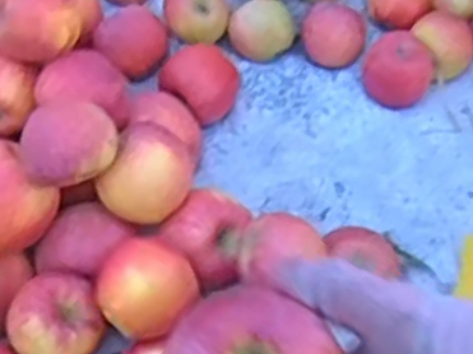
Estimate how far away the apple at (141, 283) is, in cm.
68.5
